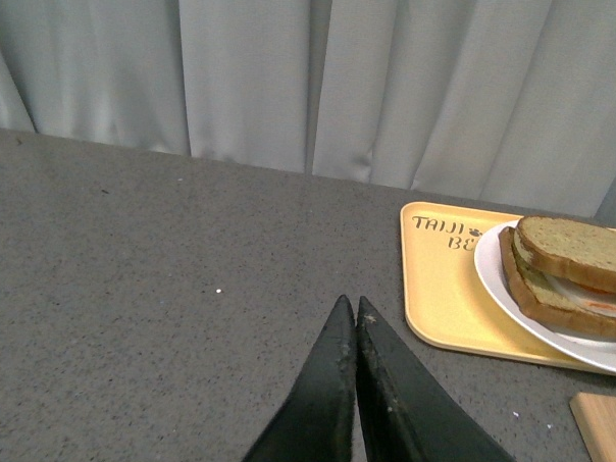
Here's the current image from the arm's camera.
Where along the depth axis is the surface at (410,182), counting from the camera (centimetres)? Round it. Don't use digits. Fifty-seven centimetres.
Please tell me the depth of the surface at (591,101) as seen from the camera. (in centimetres) Round it. Don't use digits. Forty-seven centimetres.
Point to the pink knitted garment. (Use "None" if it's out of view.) None
